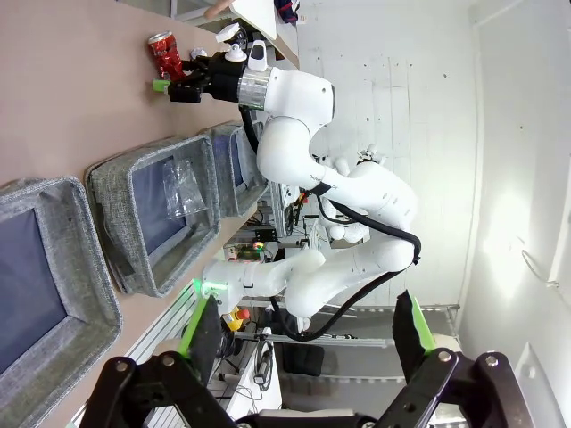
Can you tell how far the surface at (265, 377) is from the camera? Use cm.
The camera is separated from the surface at (265, 377) by 123.5cm.
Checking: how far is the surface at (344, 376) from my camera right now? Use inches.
Along the camera's viewing axis, the surface at (344, 376) is 123.7in out.
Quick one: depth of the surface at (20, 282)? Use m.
Relative to the camera, the surface at (20, 282) sits at a depth of 0.291m.
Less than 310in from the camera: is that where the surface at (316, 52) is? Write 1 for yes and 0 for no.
1
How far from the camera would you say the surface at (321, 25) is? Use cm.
From the viewpoint of this photo, the surface at (321, 25) is 320.7cm away.
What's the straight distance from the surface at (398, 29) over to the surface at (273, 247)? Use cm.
The distance of the surface at (398, 29) from the surface at (273, 247) is about 274.4cm.
